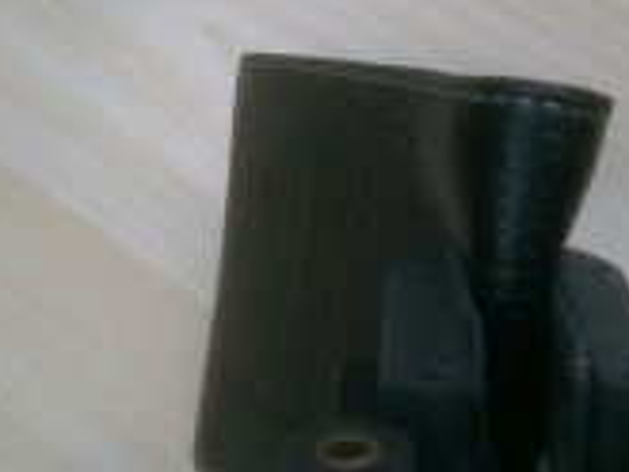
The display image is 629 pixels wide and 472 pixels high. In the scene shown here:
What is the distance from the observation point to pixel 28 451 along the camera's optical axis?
23.7cm

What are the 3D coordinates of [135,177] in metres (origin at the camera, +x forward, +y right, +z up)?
(0.254, -0.052, 0.017)

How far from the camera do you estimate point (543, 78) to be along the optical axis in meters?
0.24

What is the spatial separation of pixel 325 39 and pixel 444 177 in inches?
6.16

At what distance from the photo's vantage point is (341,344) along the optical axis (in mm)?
145

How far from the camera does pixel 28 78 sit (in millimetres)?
271

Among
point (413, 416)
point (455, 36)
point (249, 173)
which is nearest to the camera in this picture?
point (413, 416)

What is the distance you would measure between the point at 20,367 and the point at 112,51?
0.10 metres

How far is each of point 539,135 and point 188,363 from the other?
16.2 centimetres

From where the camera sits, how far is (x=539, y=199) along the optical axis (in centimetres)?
9.3

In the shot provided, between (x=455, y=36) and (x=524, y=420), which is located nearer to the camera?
(x=524, y=420)

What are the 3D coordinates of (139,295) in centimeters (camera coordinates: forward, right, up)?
(24.4, -4.9, -1.7)

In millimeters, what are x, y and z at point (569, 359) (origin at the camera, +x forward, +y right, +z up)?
(82, 26, -13)

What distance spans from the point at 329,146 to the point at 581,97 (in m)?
0.07

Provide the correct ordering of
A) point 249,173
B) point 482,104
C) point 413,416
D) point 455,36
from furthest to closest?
point 455,36
point 249,173
point 482,104
point 413,416

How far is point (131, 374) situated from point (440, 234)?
0.487 feet

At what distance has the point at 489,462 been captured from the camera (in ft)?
0.30

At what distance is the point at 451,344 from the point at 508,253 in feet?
0.06

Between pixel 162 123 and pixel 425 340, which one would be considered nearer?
pixel 425 340

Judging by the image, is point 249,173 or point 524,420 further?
point 249,173

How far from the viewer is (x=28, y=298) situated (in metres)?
0.25

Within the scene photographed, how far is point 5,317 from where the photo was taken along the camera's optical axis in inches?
9.83

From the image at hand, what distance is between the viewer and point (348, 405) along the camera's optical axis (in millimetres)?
87
